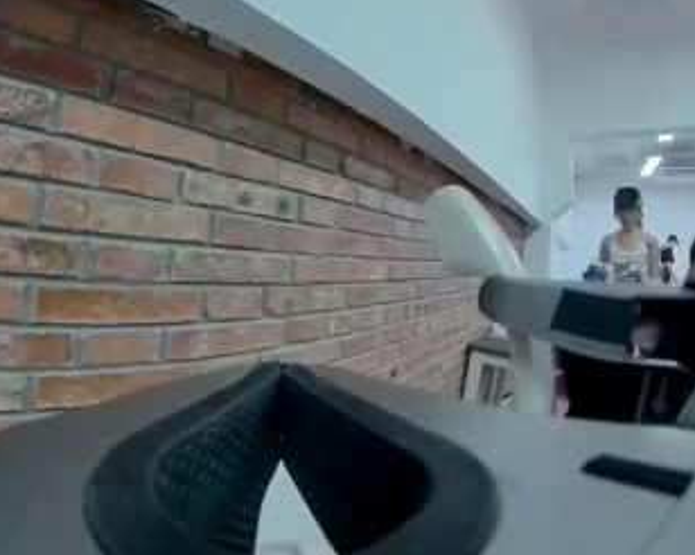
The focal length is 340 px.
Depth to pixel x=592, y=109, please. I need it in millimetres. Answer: 2422 millimetres
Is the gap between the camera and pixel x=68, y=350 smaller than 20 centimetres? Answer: no
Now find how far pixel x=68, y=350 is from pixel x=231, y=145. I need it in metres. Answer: 0.386 metres
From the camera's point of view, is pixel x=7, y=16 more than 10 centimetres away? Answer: yes
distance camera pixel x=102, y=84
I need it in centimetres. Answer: 31.6 centimetres
